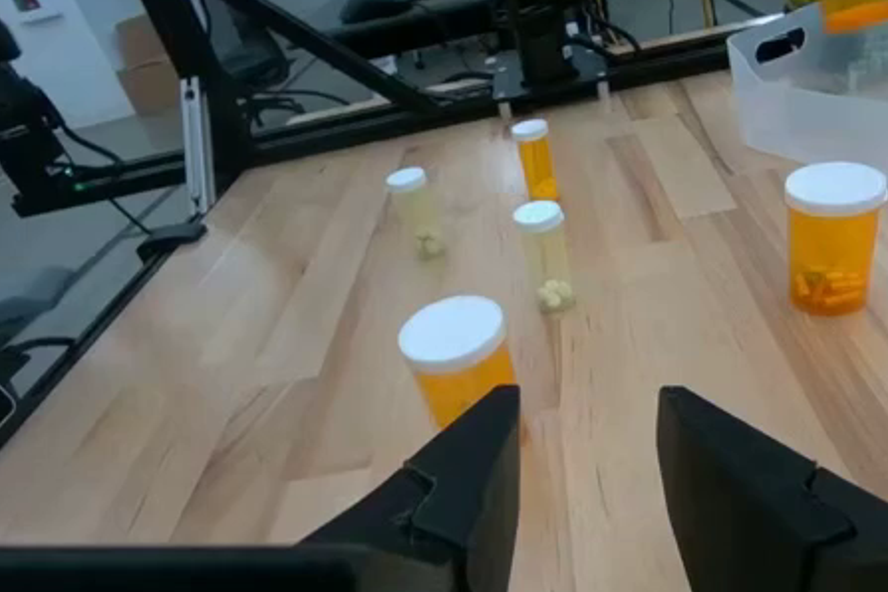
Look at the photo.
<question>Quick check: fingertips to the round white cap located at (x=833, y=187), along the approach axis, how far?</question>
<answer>roughly 209 mm</answer>
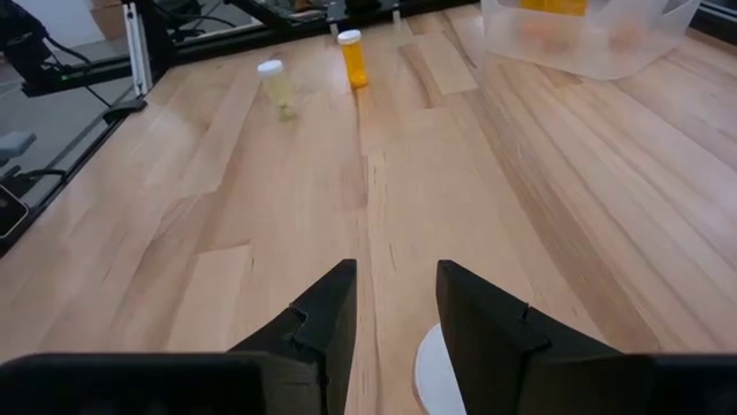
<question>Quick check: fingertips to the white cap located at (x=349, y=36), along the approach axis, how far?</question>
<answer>roughly 366 mm</answer>
